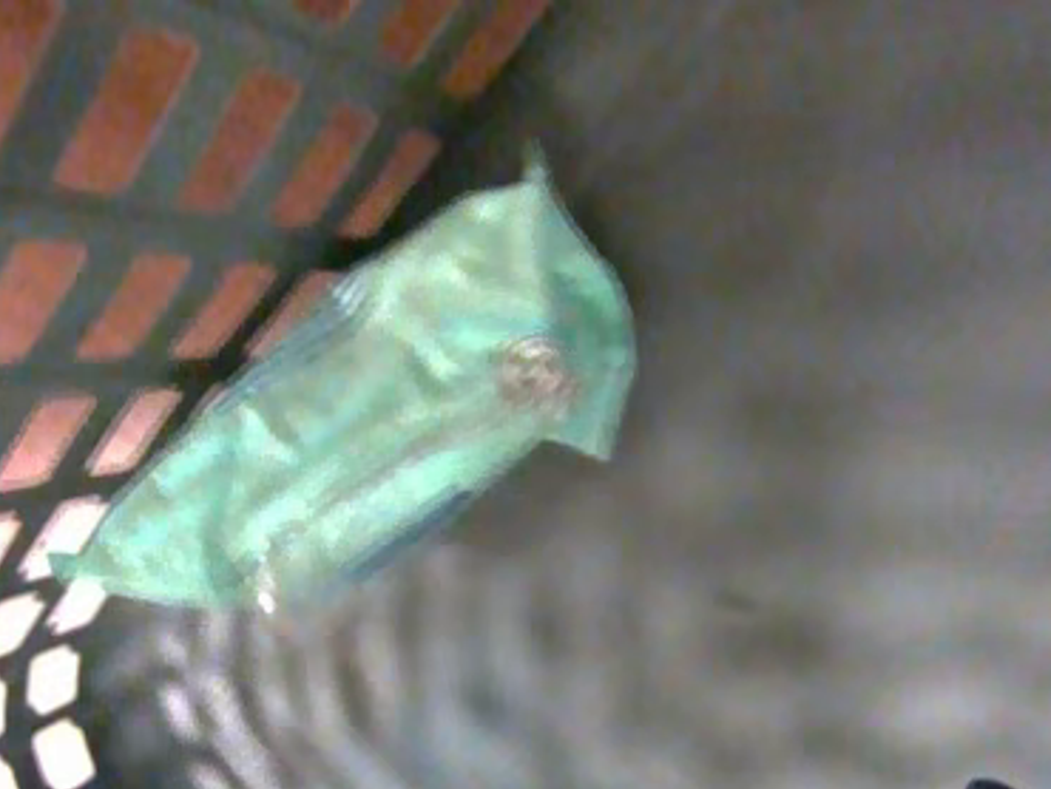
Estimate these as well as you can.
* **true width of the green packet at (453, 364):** 5.0 centimetres
